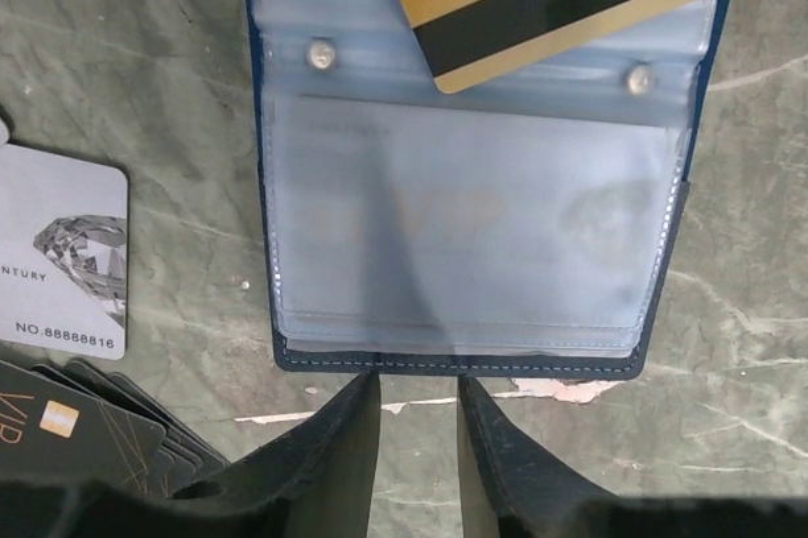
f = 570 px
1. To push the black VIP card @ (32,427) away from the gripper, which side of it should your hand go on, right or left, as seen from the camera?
Right.
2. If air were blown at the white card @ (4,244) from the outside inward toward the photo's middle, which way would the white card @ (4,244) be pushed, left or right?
Right.
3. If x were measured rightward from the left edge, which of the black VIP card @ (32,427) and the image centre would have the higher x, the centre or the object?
The centre.
